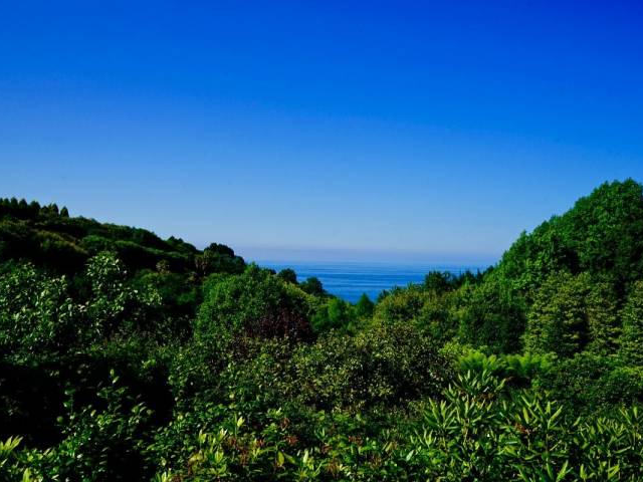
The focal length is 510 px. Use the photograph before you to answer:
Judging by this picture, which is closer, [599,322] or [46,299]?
[46,299]

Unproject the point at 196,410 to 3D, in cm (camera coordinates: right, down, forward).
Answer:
(-114, 154, 465)

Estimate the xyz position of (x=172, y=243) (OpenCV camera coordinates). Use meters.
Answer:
(-11.25, 0.20, 38.63)

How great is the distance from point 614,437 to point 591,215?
1385 centimetres

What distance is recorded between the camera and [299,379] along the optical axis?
31.6 ft

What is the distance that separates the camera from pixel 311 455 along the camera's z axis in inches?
156

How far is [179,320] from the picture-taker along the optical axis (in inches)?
644

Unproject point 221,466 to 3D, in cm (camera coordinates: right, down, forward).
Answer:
(-61, 138, 313)

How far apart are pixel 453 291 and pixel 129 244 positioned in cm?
1977

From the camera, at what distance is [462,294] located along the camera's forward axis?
1825 centimetres

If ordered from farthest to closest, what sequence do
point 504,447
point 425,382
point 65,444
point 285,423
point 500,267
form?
1. point 500,267
2. point 425,382
3. point 285,423
4. point 65,444
5. point 504,447

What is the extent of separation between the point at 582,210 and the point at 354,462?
1508 centimetres

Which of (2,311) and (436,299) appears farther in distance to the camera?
(436,299)

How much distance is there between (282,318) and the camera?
1474 centimetres

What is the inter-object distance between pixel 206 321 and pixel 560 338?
10.3m

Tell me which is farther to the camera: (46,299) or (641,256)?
(641,256)

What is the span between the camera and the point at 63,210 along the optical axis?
3699cm

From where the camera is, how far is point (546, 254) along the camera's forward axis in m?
15.9

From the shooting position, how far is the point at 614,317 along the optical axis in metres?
13.5

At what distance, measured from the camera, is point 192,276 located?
26305mm

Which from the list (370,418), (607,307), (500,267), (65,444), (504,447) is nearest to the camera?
(504,447)

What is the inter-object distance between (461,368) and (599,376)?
10.5 ft

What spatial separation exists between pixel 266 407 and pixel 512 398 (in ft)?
16.9
